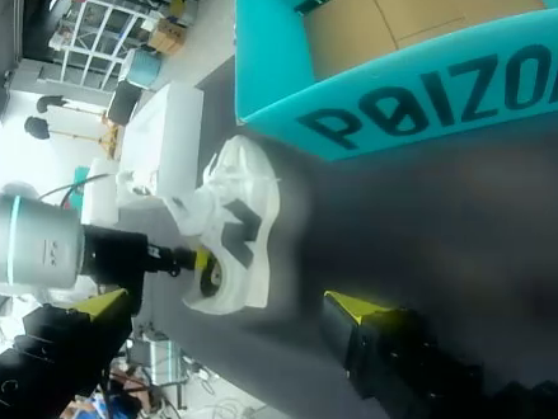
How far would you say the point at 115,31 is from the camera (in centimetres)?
292.4

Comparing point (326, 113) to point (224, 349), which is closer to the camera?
point (326, 113)

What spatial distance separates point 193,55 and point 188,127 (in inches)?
96.60

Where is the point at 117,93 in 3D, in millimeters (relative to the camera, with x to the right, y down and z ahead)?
(-1029, -770, 1405)

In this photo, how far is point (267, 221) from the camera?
15.81 inches

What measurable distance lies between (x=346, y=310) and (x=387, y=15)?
0.378m

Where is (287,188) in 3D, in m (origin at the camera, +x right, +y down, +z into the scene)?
(0.013, -0.031, 0.403)

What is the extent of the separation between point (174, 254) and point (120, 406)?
274.2 cm

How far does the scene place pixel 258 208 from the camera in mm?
391

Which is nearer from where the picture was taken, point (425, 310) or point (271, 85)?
point (425, 310)

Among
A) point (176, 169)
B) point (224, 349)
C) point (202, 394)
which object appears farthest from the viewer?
point (202, 394)

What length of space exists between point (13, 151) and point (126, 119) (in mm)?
3564

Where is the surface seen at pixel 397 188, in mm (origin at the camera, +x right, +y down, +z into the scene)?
(138, -22, 289)

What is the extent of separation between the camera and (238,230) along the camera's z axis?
38.2 centimetres

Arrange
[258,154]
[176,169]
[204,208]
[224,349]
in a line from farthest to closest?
[176,169], [224,349], [258,154], [204,208]

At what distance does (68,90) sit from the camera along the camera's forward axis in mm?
3419

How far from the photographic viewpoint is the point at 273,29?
0.313 metres

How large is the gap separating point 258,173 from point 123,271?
0.229 m

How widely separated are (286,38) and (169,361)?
229.7cm

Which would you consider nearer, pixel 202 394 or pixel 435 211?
pixel 435 211

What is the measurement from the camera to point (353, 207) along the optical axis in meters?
0.327

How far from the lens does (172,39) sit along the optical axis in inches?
100.89

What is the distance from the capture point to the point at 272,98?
0.287 metres
